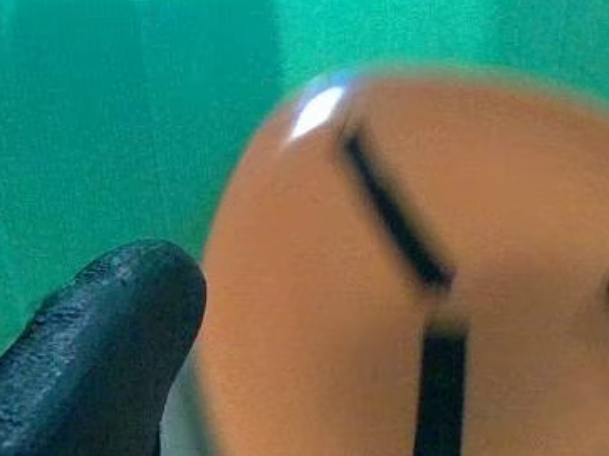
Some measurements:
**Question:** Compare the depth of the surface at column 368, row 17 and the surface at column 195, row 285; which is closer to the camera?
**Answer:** the surface at column 195, row 285

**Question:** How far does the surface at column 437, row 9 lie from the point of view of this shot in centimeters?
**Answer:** about 39.5 cm

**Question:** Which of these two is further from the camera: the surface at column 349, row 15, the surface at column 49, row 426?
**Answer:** the surface at column 349, row 15

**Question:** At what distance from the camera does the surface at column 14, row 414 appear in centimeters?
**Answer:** about 6.3 cm

